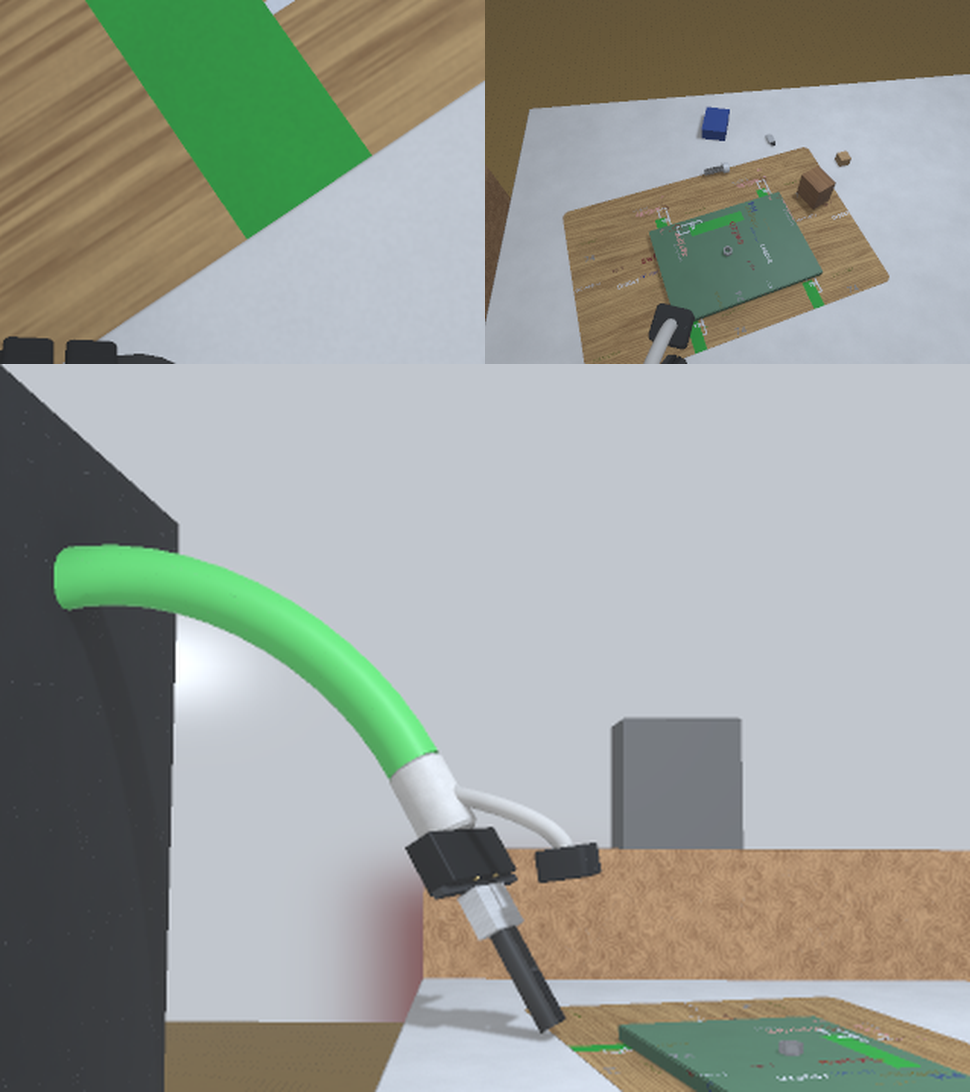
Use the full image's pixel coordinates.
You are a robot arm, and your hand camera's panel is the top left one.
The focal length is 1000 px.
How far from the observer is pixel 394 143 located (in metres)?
0.117

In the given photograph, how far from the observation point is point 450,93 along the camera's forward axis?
11.8 centimetres

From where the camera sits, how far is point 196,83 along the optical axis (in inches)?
4.47

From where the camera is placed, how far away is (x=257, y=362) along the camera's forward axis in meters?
0.112

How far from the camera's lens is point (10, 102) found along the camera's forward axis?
110 millimetres
